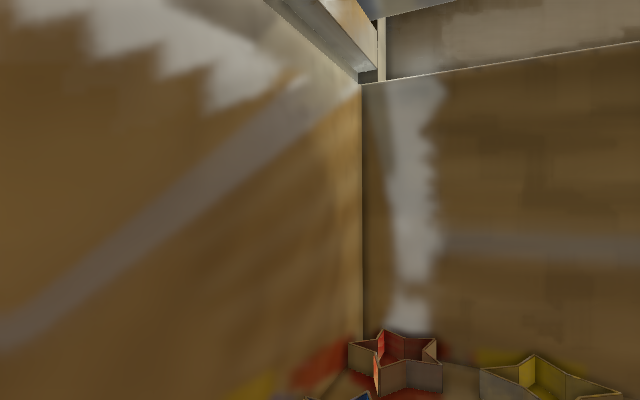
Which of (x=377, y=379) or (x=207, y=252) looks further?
(x=377, y=379)

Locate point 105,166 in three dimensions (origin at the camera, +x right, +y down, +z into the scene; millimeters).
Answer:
(-58, -9, 91)

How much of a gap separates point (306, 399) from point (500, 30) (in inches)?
11.74

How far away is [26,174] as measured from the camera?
0.248ft

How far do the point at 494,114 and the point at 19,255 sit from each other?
259mm

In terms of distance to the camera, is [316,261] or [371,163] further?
[371,163]

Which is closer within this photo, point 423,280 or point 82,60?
point 82,60

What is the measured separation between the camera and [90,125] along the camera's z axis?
0.088 m

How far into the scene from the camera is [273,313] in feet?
0.537

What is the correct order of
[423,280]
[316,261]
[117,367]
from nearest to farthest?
[117,367] < [316,261] < [423,280]

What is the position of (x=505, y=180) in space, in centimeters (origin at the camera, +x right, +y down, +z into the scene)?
(12.8, -1.3, 23.5)

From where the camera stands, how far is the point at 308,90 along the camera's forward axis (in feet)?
0.644

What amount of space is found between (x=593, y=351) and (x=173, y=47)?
11.18 inches

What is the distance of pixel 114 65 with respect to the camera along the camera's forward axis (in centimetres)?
9.4

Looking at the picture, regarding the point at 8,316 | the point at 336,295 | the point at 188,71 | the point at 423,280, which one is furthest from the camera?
the point at 423,280

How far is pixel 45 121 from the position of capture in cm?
7.9

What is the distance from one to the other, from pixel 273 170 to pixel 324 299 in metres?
0.096

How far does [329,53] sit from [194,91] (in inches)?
6.03

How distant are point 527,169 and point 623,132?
0.054 metres

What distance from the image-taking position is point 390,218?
0.889 ft

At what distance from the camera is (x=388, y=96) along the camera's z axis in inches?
10.65

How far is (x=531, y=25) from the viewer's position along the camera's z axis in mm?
262

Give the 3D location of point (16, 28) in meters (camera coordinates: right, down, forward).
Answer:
(-0.066, -0.037, 0.074)
